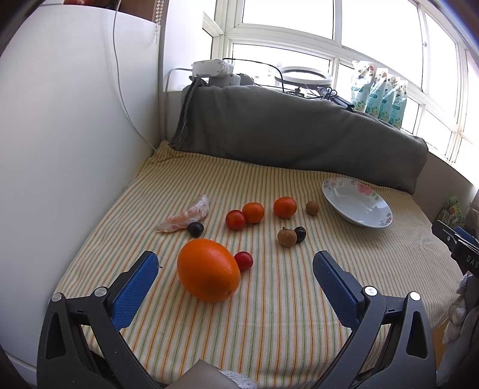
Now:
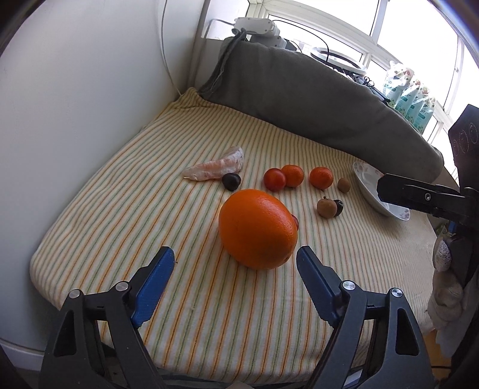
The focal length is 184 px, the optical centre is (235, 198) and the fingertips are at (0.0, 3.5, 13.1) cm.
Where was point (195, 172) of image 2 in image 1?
[165, 226]
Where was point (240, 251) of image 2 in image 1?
[190, 289]
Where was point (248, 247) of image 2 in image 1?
[193, 286]
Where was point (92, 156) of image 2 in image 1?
[86, 220]
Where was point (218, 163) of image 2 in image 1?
[182, 216]
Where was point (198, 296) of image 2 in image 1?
[167, 323]
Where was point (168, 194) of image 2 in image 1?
[145, 246]
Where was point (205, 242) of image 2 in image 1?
[172, 283]
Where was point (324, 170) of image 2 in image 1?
[285, 200]
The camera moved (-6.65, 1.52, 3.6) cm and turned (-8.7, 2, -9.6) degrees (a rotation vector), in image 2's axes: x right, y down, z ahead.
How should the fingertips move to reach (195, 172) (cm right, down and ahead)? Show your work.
In image 1: (165, 226)
Lens distortion: too large to triangulate
Depth ≈ 22.1 cm
Right of the camera = (x − centre x) × depth ÷ focal length = (195 − 235) × 22.1 ÷ 184 = -4.8 cm
Down from the camera = (y − centre y) × depth ÷ focal length = (172 − 198) × 22.1 ÷ 184 = -3.1 cm
From the fingertips = (right, down, depth) − fingertips = (-4.8, -3.1, 22.1) − (0.0, 3.5, 13.1) = (-4.8, -6.6, 9.0) cm
Between the fingers? no
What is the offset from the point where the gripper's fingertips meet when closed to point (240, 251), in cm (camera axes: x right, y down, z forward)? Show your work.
In image 1: (190, 289)
Lens distortion: too large to triangulate
Depth ≈ 13.5 cm
Right of the camera = (x − centre x) × depth ÷ focal length = (240 − 235) × 13.5 ÷ 184 = 0.4 cm
Down from the camera = (y − centre y) × depth ÷ focal length = (251 − 198) × 13.5 ÷ 184 = 3.9 cm
From the fingertips = (right, down, depth) − fingertips = (0.4, 3.9, 13.5) − (0.0, 3.5, 13.1) = (0.4, 0.4, 0.4) cm
Between the fingers? yes
